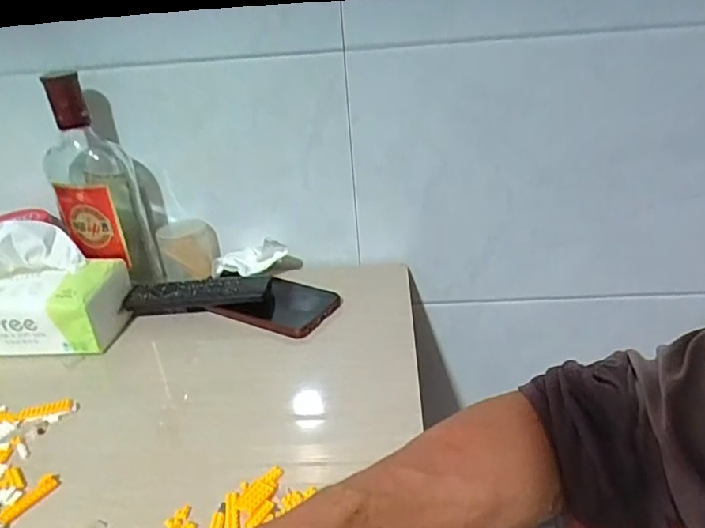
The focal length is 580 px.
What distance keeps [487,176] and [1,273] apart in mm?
519

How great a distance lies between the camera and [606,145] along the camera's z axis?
0.65m

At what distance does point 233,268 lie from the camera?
0.65 metres

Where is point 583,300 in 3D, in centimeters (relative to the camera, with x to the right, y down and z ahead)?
(28.1, 4.5, 70.9)

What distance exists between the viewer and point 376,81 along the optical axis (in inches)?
21.54

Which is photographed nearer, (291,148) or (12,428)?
(12,428)

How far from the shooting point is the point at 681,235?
67.8cm

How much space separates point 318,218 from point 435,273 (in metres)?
0.16

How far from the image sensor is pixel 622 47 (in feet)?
2.06

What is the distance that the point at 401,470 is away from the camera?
33.8 cm

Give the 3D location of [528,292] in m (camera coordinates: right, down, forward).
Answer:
(0.214, 0.035, 0.709)

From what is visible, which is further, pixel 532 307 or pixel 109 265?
pixel 532 307

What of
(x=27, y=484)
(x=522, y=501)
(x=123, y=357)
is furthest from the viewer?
(x=123, y=357)

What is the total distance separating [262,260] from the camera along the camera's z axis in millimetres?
661

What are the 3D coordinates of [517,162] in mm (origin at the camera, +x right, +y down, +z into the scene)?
(181, -112, 641)

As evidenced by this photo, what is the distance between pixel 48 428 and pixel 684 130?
2.314 ft

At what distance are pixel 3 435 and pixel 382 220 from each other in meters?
0.41

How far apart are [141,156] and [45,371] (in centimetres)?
26.0

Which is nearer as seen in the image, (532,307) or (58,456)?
(58,456)

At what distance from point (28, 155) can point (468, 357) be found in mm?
575

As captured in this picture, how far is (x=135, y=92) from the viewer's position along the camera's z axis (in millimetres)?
635

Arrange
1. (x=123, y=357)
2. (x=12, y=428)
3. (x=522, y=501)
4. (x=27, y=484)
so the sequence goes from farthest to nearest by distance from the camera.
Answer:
1. (x=123, y=357)
2. (x=12, y=428)
3. (x=27, y=484)
4. (x=522, y=501)

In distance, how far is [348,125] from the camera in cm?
57.6
